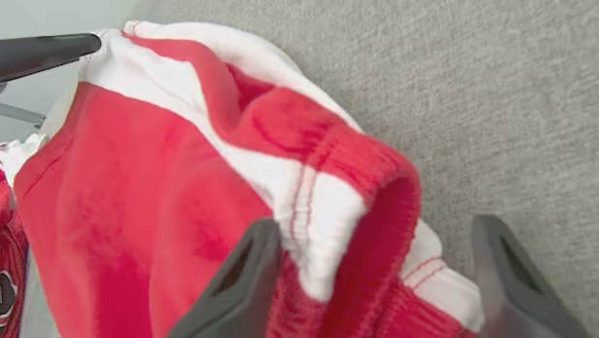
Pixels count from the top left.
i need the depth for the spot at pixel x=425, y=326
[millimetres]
about 104 mm

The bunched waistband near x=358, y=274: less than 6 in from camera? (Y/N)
Y

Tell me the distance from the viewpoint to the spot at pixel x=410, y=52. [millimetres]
about 146 mm

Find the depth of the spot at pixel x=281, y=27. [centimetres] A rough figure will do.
about 21 cm

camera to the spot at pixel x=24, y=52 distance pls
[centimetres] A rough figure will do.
about 30 cm

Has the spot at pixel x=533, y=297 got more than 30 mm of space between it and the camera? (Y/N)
Y

